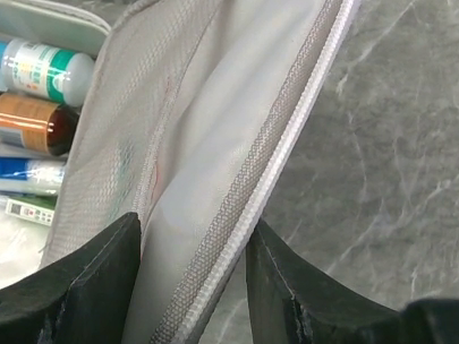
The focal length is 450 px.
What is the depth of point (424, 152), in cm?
40.9
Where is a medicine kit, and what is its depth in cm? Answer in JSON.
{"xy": [175, 131], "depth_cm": 18.5}
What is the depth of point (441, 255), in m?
0.395
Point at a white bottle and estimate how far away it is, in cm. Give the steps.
Location: (44, 70)
Edges: (40, 96), (52, 46)
Span in pixels = √((52 - 40)² + (96 - 46)²) = 51 px
Physical span ≈ 4.3 cm
Distance = focal length · physical span / span in pixels = 450 · 4.3 / 51 = 37.9 cm
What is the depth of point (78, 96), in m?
0.371
